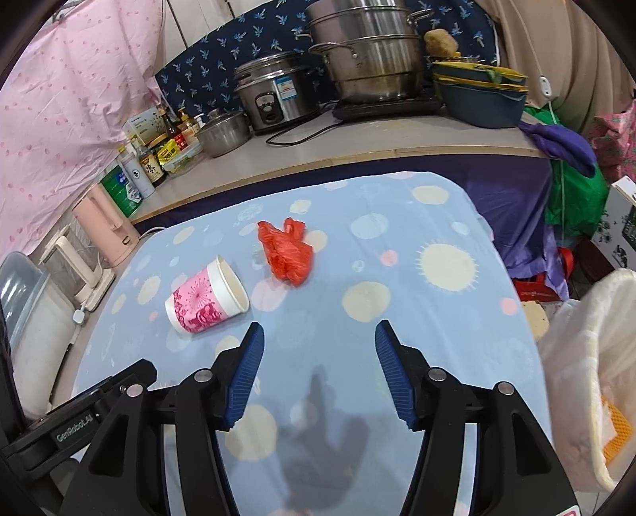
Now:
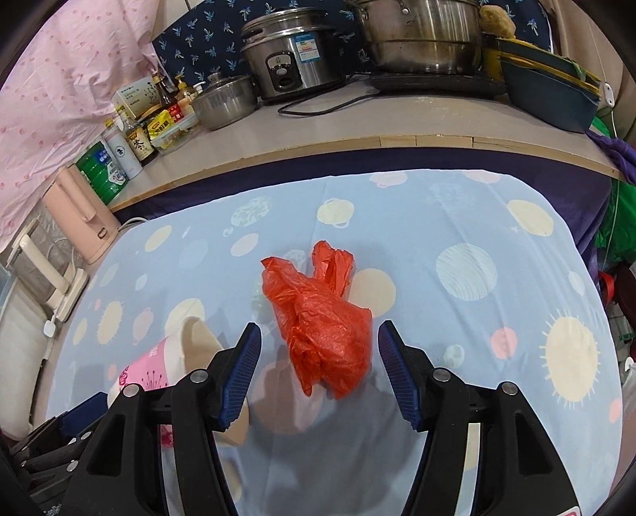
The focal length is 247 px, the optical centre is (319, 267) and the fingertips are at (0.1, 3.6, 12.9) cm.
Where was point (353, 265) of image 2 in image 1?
[305, 228]
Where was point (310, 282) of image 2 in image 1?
[280, 231]
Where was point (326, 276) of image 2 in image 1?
[290, 231]
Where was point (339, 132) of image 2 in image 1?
[313, 156]
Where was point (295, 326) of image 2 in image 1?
[273, 250]
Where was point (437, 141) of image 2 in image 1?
[369, 156]
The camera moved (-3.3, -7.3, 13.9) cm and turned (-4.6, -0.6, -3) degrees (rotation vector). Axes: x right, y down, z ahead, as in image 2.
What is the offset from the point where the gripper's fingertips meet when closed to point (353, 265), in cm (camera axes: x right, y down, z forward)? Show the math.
Same point in image 1: (305, 228)
Lens distortion: small
With the camera's turn undone = (305, 228) rotated by (4.6, 0.6, 3) degrees = (310, 207)
Shift in y = 207 - 265 = -58 px
Pixels from centre = 207 - 267 = -60 px
Depth = (focal length * move down - pixels from centre * move ahead) / shift = (247 * (-7.3) - (-60) * 13.9) / (-58) = (-1803.1 - (-834)) / (-58) = -969.1 / (-58) = 16.7 cm
Right of the camera = (x - centre x) * depth / focal length = (353 - 319) * 16.7 / 247 = 2.3 cm
Down from the camera = (y - centre y) * depth / focal length = (265 - 267) * 16.7 / 247 = -0.1 cm
From the fingertips = (right, down, depth) - fingertips = (2.3, -0.1, 16.7) - (0.1, 3.6, 12.9) = (2.2, -3.7, 3.8) cm
Between the fingers? no
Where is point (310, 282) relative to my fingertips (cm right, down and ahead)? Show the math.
Same point in image 1: (280, 231)
Lens distortion: small
With the camera's turn undone = (280, 231) rotated by (4.6, 0.6, 3) degrees = (285, 209)
Shift in y = 209 - 282 = -73 px
Pixels from centre = 209 - 267 = -58 px
Depth = (focal length * move down - pixels from centre * move ahead) / shift = (247 * (-7.3) - (-58) * 13.9) / (-73) = (-1803.1 - (-806.2)) / (-73) = -996.9 / (-73) = 13.7 cm
Right of the camera = (x - centre x) * depth / focal length = (310 - 319) * 13.7 / 247 = -0.5 cm
Down from the camera = (y - centre y) * depth / focal length = (282 - 267) * 13.7 / 247 = 0.8 cm
From the fingertips = (right, down, depth) - fingertips = (-0.5, 0.8, 13.7) - (0.1, 3.6, 12.9) = (-0.6, -2.8, 0.8) cm
Between the fingers? no
